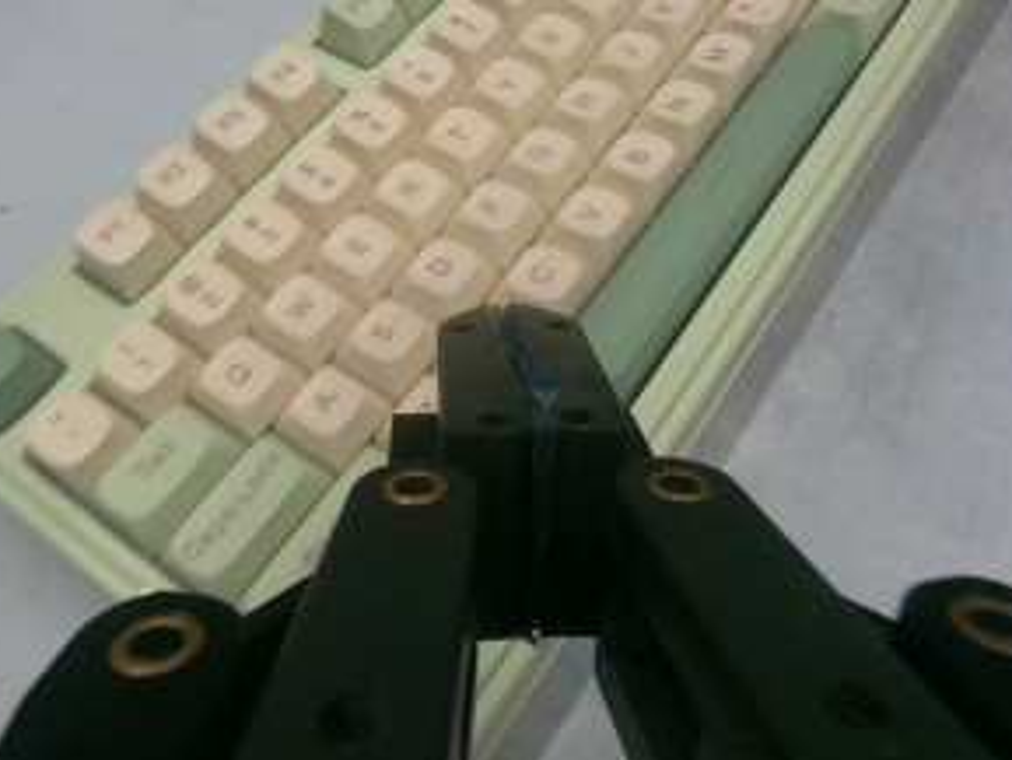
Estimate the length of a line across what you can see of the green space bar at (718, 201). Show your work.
Physical size ≈ 1.7 cm
Opposite edges: (686, 178), (752, 225)
Apparent size = √((752 - 686)² + (225 - 178)²) = 81 px
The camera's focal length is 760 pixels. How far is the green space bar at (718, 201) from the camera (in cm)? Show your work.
Depth = focal length × physical size / apparent size = 760 × 1.7 / 81 = 16.0 cm
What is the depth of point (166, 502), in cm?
14.1
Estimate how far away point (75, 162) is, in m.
0.235
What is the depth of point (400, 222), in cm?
16.7
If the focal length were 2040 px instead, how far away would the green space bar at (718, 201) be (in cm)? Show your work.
Depth = focal length × physical size / apparent size = 2040 × 1.7 / 81 = 42.8 cm
